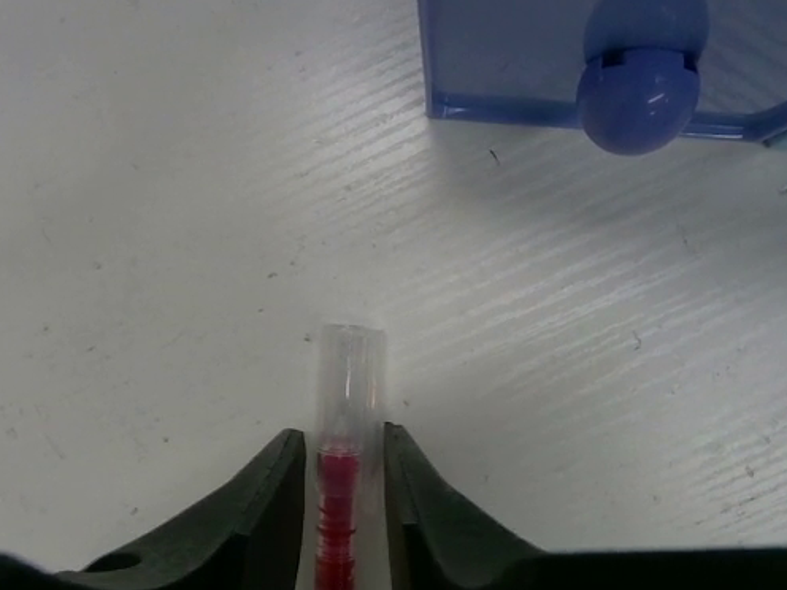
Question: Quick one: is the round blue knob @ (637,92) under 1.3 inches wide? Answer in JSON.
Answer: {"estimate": true}

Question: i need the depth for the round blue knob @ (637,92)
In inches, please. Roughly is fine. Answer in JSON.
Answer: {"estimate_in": 4}

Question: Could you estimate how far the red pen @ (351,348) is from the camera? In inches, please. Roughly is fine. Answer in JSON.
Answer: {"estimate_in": 6}

